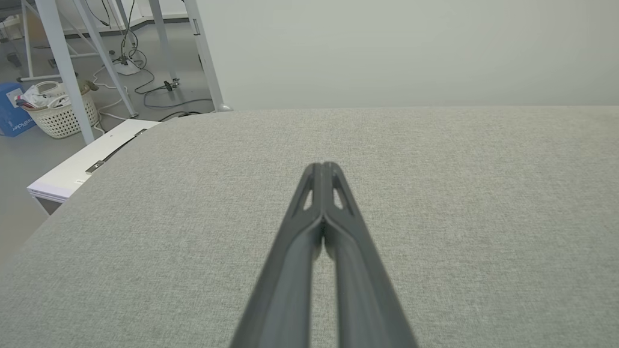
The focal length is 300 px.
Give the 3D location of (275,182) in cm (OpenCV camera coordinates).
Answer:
(-3.7, 0.9, 32.2)

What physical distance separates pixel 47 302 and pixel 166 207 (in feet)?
0.398

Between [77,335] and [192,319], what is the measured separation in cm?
8.7

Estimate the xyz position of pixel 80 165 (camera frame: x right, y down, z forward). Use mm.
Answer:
(-584, -21, 735)

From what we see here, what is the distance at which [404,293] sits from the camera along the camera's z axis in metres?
0.222

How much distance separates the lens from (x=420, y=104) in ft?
2.199

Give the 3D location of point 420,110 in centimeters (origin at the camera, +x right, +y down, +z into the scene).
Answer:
(17.0, -9.9, 44.0)

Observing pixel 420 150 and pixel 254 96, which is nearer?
pixel 420 150

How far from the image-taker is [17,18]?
1840 mm

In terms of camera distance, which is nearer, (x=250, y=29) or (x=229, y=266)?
(x=229, y=266)

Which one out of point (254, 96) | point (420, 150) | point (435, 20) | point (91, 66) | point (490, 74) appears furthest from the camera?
point (91, 66)

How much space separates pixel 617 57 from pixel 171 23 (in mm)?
3105

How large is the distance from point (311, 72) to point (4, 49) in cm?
277.1

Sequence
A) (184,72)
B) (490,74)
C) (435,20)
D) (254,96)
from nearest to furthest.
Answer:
1. (435,20)
2. (490,74)
3. (254,96)
4. (184,72)

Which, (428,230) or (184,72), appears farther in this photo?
(184,72)

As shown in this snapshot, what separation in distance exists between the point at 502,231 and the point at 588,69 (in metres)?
0.576

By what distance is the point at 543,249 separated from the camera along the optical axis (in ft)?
0.767

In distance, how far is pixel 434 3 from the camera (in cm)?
52.9

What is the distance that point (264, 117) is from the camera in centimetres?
45.7

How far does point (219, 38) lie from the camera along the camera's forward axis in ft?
2.107

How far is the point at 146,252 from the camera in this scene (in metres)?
0.271

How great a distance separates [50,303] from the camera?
24.2 cm

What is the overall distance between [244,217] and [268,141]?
13.2cm
